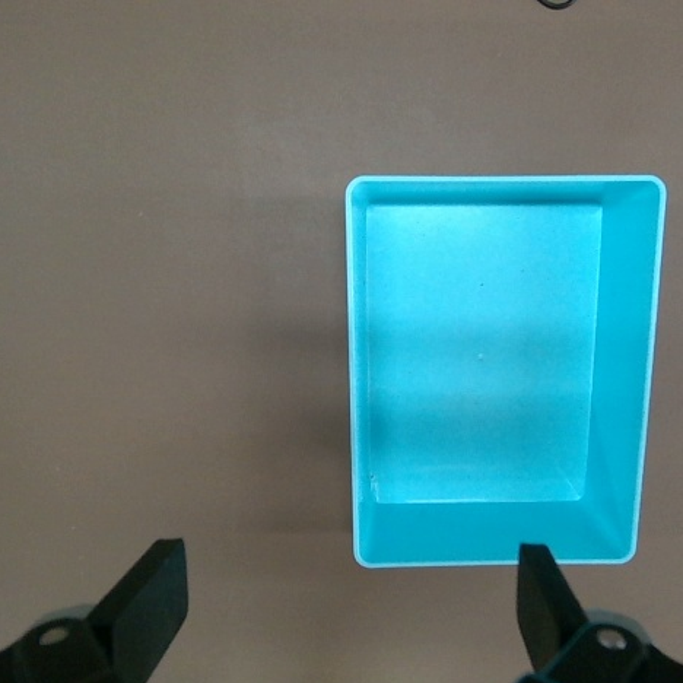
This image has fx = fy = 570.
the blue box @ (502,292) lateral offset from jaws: right 0.117 m
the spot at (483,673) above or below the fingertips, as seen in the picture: below
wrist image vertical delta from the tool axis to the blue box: up 0.073 m
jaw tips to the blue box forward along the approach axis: 0.384 m
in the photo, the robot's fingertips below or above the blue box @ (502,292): below
